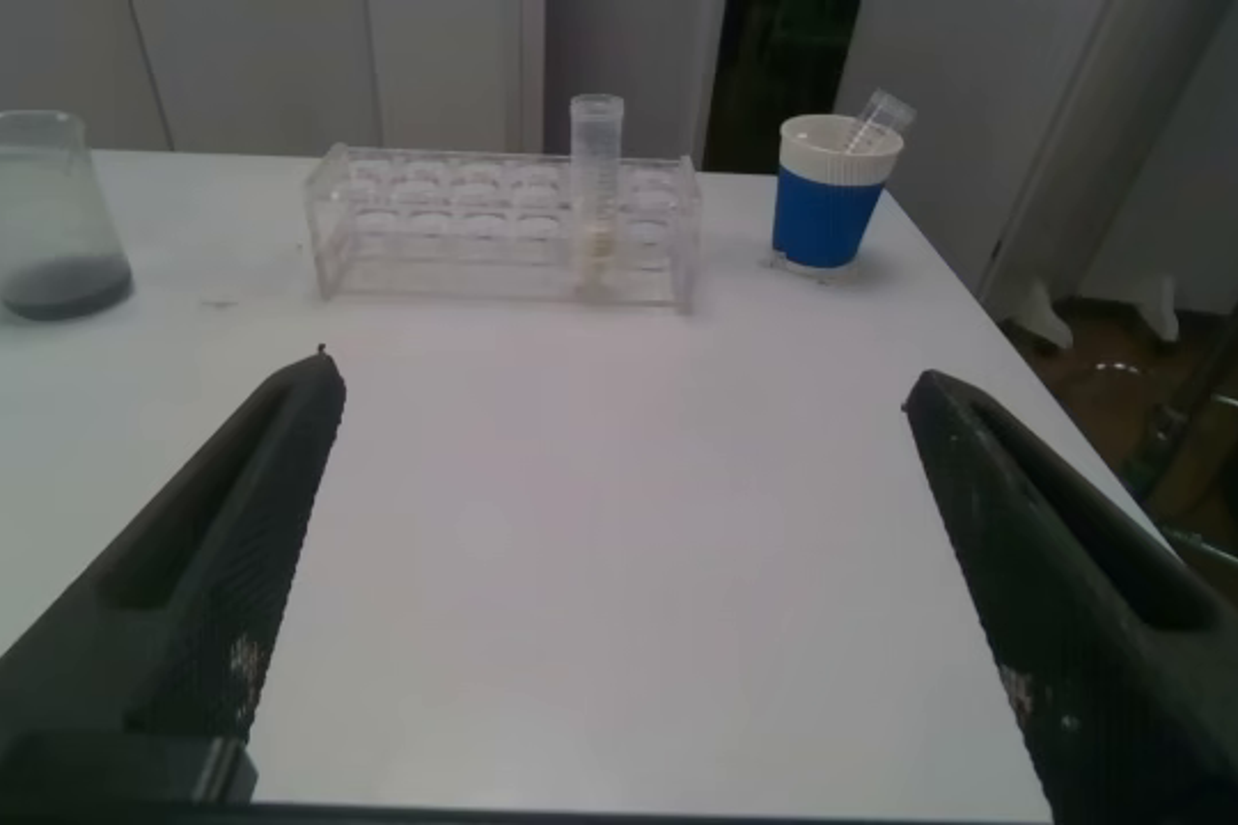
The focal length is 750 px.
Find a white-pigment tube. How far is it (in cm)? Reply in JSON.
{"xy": [597, 195], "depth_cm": 45.2}
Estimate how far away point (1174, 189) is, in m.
1.651
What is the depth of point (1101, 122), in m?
1.451
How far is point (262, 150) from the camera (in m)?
1.397
